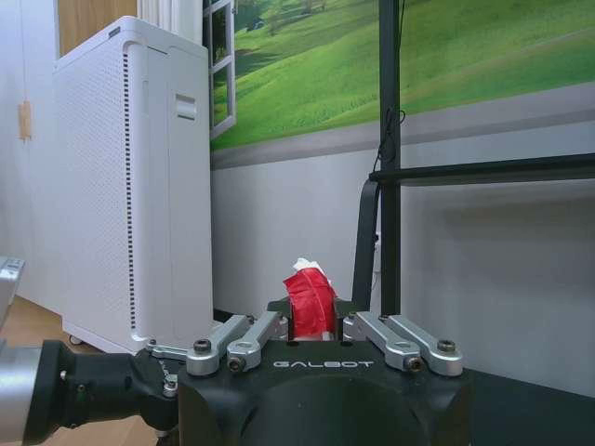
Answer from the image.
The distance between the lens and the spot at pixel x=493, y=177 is 711 mm.
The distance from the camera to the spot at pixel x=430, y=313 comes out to 1035 mm.
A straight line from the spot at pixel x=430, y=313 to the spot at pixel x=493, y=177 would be 474 mm long.
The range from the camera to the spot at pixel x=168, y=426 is 274 mm.
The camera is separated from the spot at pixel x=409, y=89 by 1044 mm.
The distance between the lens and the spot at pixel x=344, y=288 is 1208 mm.
